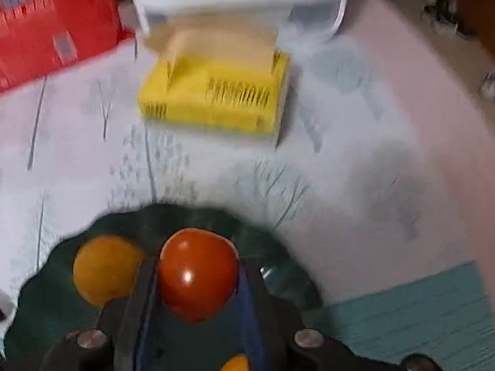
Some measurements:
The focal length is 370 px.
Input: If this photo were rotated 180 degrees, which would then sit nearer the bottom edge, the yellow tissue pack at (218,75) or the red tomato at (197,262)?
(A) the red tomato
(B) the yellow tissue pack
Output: B
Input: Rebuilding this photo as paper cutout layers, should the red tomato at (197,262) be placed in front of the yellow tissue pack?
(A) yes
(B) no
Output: A
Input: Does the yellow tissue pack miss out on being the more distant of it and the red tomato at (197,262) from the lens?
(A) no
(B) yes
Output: A
